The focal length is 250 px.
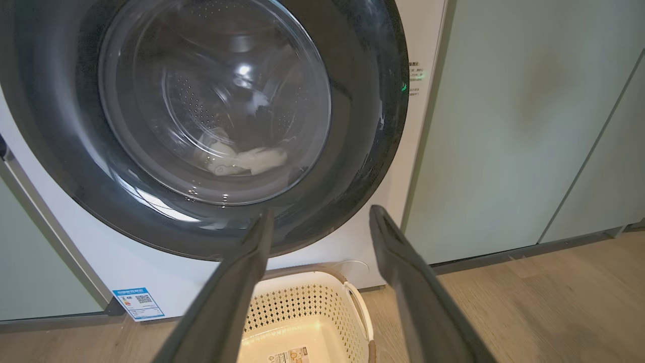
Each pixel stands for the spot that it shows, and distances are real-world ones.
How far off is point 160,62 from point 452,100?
41.3 centimetres

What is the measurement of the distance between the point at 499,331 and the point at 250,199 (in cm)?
61.6

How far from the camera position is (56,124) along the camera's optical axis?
0.282m

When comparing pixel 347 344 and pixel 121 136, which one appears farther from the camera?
pixel 347 344

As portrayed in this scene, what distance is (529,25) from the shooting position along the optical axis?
330 mm

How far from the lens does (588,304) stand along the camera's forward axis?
0.577m

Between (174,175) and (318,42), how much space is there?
0.980 ft

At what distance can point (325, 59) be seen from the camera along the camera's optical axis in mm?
293

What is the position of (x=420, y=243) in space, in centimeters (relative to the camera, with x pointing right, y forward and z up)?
(22.0, 54.9, -15.0)

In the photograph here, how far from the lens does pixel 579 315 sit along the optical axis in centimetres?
55.4

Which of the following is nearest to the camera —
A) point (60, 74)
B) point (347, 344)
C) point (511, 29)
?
point (60, 74)

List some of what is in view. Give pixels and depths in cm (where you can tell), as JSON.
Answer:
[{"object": "clothes", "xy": [251, 161]}, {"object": "washing machine door", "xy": [363, 126], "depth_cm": 33.3}]

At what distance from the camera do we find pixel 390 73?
294mm

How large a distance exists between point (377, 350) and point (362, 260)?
0.183 m

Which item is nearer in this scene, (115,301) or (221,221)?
(221,221)

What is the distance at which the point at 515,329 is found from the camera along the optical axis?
53.4cm

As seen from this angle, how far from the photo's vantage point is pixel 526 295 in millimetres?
607

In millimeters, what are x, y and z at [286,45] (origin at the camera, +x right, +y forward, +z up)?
(-42, 299, 161)
